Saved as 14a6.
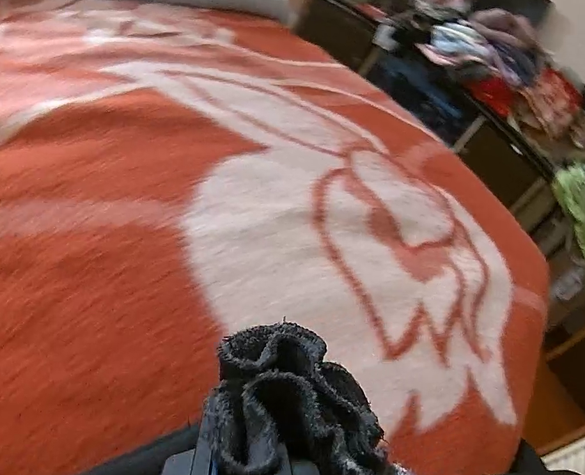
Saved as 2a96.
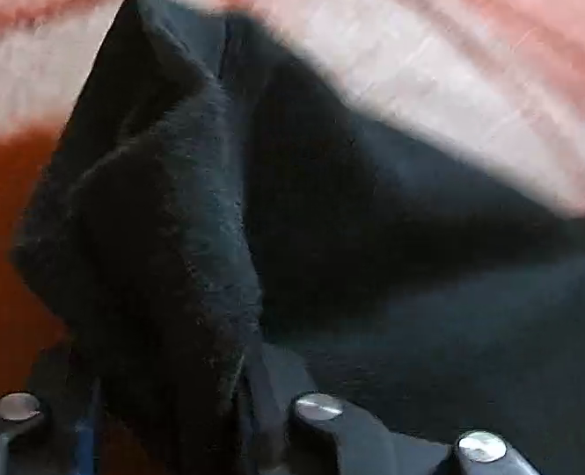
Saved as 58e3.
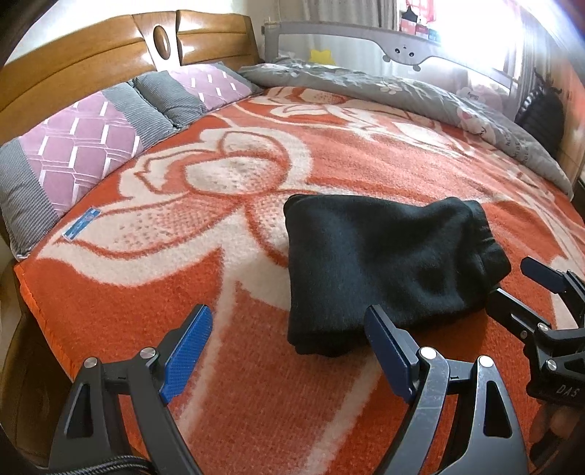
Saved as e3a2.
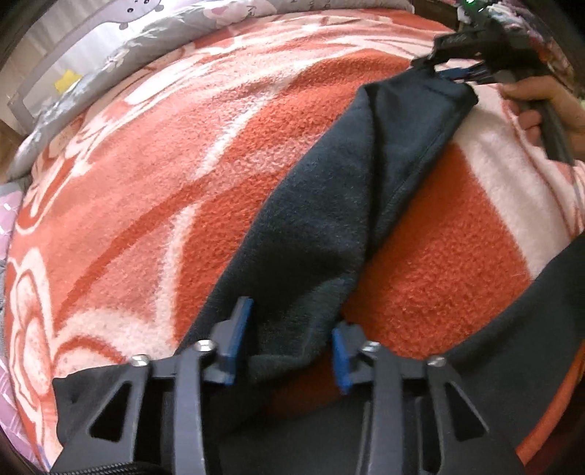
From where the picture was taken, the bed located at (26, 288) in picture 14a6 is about two hundred twenty-eight millimetres away.
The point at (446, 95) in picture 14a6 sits one thousand six hundred eighty-nine millimetres from the camera.
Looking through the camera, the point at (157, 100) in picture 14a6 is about four hundred seventy-five millimetres away.
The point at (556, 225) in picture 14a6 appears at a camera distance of one thousand five hundred forty-seven millimetres.
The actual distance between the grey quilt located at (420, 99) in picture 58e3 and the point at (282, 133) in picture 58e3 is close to six hundred fifty-seven millimetres.
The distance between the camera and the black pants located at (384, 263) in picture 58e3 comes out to one hundred seventy-six millimetres.
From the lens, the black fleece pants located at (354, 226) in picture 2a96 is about one hundred seventy-seven millimetres away.
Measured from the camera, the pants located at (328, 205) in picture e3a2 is one hundred thirty millimetres away.
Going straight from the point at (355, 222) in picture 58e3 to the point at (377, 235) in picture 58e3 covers twenty-three millimetres.
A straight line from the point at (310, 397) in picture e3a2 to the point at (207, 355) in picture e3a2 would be seventy-four millimetres long.
